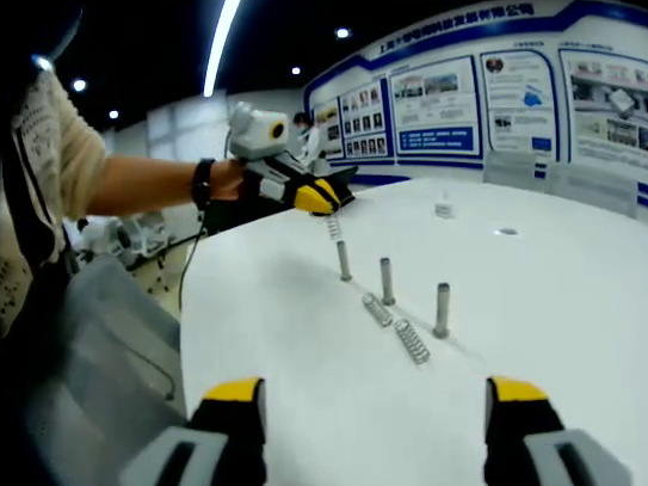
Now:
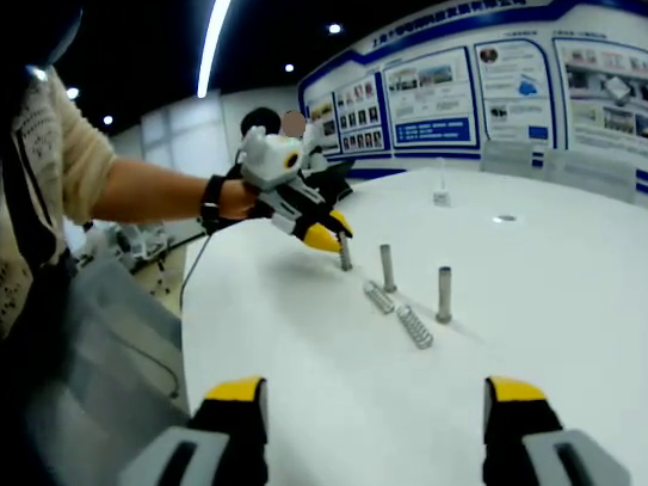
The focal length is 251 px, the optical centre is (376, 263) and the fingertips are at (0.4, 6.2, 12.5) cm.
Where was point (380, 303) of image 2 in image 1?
[378, 316]
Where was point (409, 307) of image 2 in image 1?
[407, 321]
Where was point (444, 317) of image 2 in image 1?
[441, 332]
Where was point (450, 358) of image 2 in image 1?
[447, 373]
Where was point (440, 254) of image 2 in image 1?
[440, 267]
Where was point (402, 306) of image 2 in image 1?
[400, 319]
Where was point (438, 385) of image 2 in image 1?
[434, 398]
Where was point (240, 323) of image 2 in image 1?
[238, 327]
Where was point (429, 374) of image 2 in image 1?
[426, 387]
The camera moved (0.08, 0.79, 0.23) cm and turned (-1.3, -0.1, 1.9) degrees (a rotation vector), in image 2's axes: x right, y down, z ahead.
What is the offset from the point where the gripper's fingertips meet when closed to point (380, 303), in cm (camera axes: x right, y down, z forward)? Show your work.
In image 1: (378, 316)
Lens distortion: small
Corrected for the turn = (378, 316) rotated by (1.3, 0.1, -1.9) degrees = (380, 310)
Disparity in y = 310 - 303 = 7 px, too small to triangulate
Estimated depth ≈ 27.3 cm
Right of the camera = (x - centre x) · depth / focal length = (380 - 376) · 27.3 / 251 = 0.4 cm
Down from the camera = (y - centre y) · depth / focal length = (303 - 263) · 27.3 / 251 = 4.4 cm
Offset = (right, down, depth) - fingertips = (0.4, 4.4, 27.3) - (0.4, 6.2, 12.5) = (0.0, -1.8, 14.8) cm
Between the fingers? no
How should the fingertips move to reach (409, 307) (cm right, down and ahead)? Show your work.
In image 1: (407, 321)
Lens distortion: small
Corrected for the turn = (407, 321) rotated by (1.3, 0.1, -1.9) degrees = (409, 314)
Disparity in y = 314 - 307 = 7 px, too small to triangulate
Estimated depth ≈ 24.3 cm
Right of the camera ≈ 3.3 cm
Down from the camera ≈ 4.4 cm
Offset = (right, down, depth) - fingertips = (3.3, 4.4, 24.3) - (0.4, 6.2, 12.5) = (2.9, -1.8, 11.8) cm
Between the fingers? no
